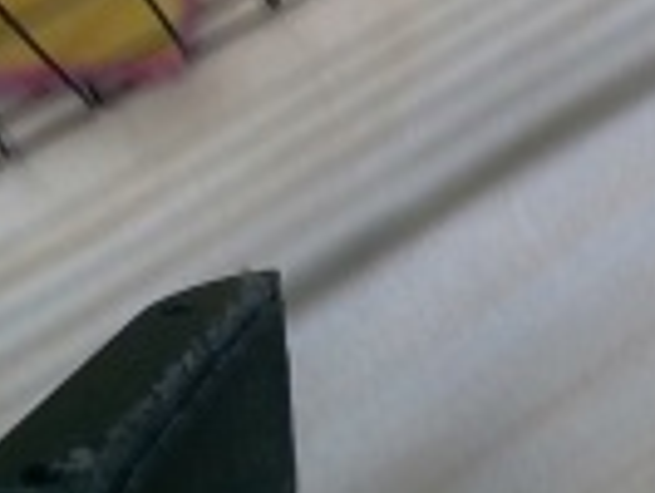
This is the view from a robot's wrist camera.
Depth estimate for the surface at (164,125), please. about 14.7cm
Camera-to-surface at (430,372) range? about 12.7cm
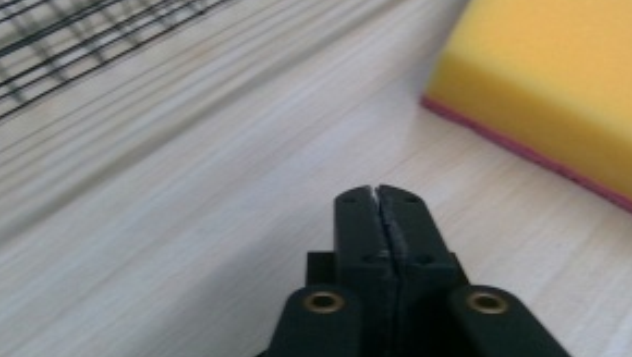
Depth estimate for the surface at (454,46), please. about 14.8cm
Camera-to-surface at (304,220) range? about 14.5cm
